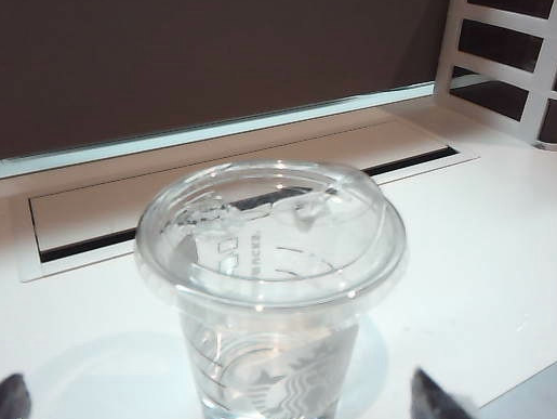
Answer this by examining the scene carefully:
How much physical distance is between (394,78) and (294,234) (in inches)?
16.17

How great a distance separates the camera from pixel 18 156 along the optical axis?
1.322 feet

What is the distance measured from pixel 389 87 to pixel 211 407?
436 millimetres

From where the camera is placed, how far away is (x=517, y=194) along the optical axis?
16.03 inches

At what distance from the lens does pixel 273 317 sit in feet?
0.514

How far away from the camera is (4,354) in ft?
0.824

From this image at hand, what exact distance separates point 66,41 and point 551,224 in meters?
0.389

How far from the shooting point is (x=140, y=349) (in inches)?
10.13

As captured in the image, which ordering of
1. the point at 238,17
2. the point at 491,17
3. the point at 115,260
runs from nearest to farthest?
the point at 115,260
the point at 238,17
the point at 491,17

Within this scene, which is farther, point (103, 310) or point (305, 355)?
point (103, 310)

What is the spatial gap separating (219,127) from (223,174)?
324 mm

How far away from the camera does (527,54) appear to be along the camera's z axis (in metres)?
0.467

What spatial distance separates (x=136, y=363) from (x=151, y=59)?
262 millimetres

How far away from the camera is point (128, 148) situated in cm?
46.0

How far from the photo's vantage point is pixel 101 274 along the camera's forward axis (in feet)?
1.007

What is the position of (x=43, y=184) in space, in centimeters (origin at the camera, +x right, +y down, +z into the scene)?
(-19.3, -2.1, 40.0)

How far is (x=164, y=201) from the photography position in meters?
0.183

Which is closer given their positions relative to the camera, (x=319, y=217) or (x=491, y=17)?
(x=319, y=217)

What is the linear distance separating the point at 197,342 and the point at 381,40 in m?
0.423

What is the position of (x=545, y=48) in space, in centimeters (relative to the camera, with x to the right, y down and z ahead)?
(23.9, -14.5, 44.5)

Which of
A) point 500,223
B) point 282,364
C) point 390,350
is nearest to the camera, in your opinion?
point 282,364

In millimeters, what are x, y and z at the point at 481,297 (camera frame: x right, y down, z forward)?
(122, 52, 301)

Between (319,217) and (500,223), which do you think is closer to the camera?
(319,217)
